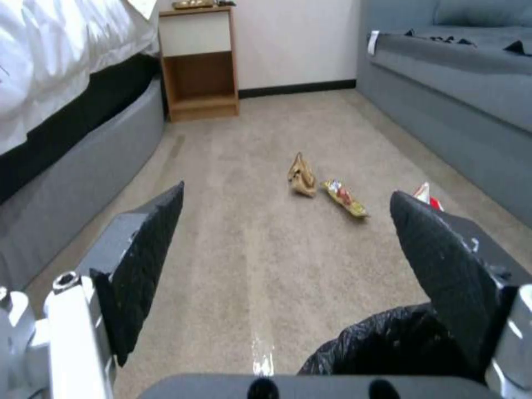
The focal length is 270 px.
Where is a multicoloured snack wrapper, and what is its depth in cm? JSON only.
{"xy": [345, 198], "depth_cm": 86.2}
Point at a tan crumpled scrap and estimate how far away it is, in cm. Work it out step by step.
Pixel: (301, 175)
Edge pixels: (292, 163), (310, 196)
Span in pixels = sqrt((310 - 292)^2 + (196 - 163)^2) = 38 px
True span: about 13.2 cm
Distance = focal length * true span / span in pixels = 270 * 13.2 / 38 = 93.8 cm
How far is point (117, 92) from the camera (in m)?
1.061
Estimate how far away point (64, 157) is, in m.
0.760
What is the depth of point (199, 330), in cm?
56.0
